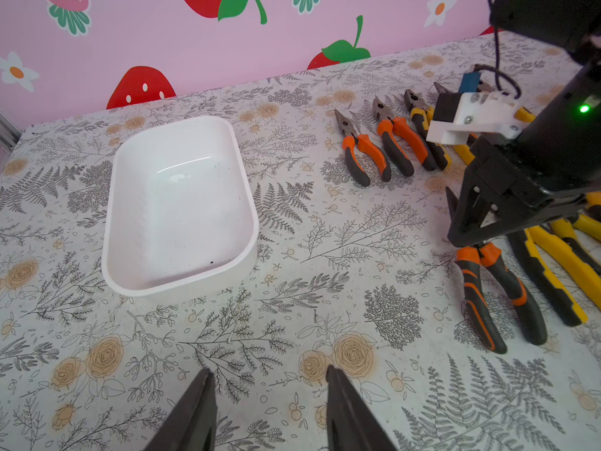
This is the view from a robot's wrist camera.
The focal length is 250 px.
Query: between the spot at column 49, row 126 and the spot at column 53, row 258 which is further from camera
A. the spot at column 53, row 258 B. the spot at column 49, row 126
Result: B
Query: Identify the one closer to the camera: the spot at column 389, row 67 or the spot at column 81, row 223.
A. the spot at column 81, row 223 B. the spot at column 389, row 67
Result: A
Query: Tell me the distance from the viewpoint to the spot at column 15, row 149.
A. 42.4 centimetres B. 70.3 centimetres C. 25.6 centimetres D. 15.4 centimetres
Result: A
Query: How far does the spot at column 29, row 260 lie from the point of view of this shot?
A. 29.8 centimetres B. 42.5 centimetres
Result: A
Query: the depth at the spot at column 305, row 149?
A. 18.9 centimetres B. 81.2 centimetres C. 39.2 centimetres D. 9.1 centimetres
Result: C
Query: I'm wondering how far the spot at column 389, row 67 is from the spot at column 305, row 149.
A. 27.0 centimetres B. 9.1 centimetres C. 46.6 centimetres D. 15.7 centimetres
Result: A
